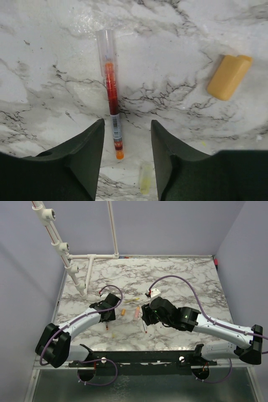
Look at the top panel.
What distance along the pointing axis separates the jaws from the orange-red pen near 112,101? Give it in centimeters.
Roughly 2.9 centimeters
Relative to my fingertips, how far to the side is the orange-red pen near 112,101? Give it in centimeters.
Left 1.7 centimeters
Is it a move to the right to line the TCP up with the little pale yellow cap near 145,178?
Yes
